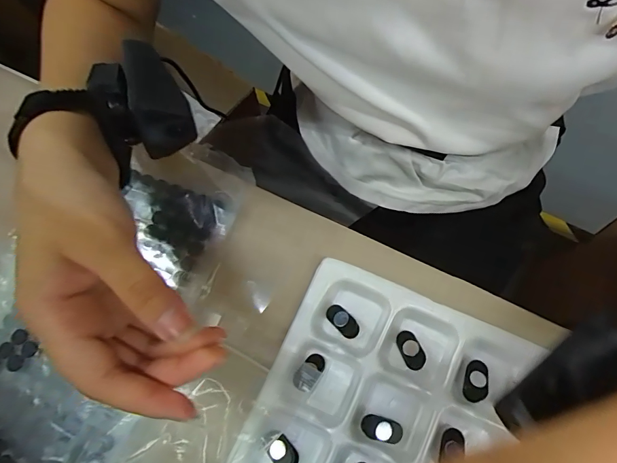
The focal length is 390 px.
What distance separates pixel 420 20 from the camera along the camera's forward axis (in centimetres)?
18.7

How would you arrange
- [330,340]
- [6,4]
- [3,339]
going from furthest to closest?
1. [6,4]
2. [3,339]
3. [330,340]

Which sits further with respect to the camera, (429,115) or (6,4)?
(6,4)

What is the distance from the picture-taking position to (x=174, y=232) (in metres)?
0.279

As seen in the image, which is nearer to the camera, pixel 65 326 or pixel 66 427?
pixel 65 326

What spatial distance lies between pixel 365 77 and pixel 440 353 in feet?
0.588

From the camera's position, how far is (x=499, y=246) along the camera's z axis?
39.8 cm

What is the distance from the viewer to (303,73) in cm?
27.6

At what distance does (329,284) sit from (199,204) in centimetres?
10.9

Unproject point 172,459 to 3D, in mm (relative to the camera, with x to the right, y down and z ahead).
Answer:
(-76, 128, 223)

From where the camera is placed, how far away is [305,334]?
0.789 ft

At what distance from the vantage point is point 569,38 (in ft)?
0.528

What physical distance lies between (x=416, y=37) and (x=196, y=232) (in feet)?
0.603

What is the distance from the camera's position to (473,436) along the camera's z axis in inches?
8.53

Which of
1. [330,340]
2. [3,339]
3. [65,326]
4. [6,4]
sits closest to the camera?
[65,326]

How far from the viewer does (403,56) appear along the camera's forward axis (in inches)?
8.25

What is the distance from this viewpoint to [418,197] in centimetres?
34.8

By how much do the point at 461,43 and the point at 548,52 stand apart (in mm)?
39

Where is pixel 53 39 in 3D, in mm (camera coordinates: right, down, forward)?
(-163, -124, 269)

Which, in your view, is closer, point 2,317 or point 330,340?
point 330,340

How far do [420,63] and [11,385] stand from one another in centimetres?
31.5

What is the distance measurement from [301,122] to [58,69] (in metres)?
0.198

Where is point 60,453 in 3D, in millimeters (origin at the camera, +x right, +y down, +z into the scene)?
(-145, 132, 240)
